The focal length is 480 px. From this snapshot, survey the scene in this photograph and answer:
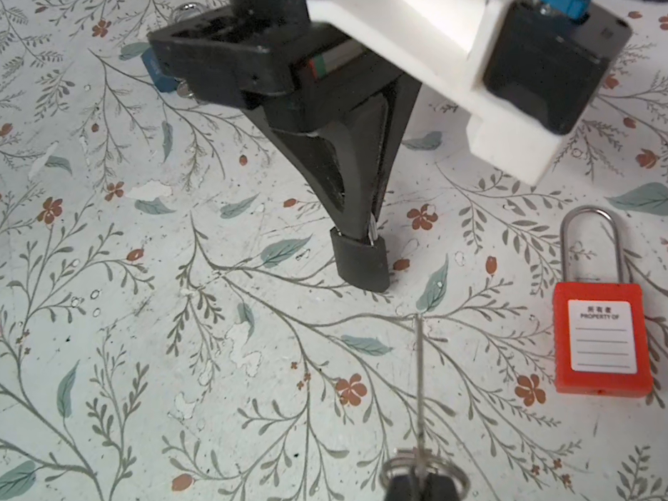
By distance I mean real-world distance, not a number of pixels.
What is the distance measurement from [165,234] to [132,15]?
21.4 centimetres

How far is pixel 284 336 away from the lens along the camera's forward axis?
271mm

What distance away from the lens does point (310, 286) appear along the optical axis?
27.7cm

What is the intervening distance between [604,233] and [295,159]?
6.35 inches

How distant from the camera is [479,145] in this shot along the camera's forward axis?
146mm

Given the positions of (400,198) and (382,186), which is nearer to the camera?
(382,186)

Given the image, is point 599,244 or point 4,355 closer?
point 599,244

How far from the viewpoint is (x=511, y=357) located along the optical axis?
0.740 ft

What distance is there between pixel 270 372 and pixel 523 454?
13.2 cm

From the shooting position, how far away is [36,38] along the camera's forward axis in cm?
45.7

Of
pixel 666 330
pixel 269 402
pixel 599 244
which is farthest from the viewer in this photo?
pixel 269 402

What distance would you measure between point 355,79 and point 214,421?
0.182 m

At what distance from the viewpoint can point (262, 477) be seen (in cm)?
24.6

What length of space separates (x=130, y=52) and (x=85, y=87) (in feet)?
0.138

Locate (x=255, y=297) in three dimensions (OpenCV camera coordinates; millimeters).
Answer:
(-41, 24, 286)

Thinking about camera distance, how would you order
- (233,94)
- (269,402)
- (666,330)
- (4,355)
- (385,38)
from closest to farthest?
(385,38), (233,94), (666,330), (269,402), (4,355)

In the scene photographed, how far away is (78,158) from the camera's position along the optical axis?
1.241ft

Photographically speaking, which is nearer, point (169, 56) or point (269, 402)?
point (169, 56)

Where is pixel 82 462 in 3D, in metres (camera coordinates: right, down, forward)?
(-0.125, 0.101, 0.282)

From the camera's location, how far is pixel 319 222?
0.960 ft

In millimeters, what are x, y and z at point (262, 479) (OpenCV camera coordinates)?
(-31, 102, 245)

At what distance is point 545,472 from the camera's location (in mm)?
202

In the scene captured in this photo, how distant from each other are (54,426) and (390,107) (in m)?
0.245
